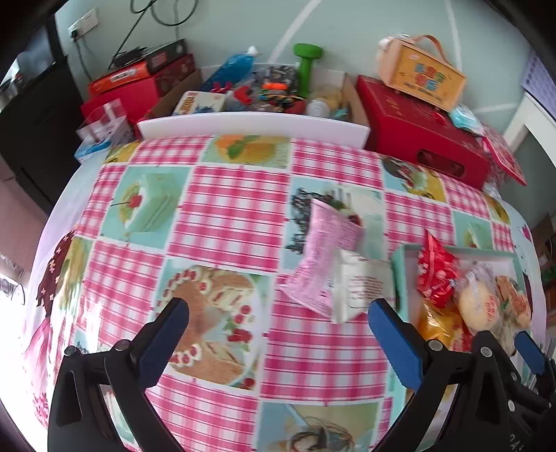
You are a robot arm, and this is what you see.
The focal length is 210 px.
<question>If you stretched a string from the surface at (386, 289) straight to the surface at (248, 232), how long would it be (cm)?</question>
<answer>15.3 cm</answer>
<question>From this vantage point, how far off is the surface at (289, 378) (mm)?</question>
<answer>163 mm</answer>
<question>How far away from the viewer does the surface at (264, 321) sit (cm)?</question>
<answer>18.7 cm</answer>
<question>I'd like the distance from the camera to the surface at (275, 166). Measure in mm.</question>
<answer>256 mm</answer>
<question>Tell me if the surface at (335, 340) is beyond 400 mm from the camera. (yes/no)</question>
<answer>no</answer>
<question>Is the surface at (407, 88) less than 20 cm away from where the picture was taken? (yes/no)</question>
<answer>no</answer>
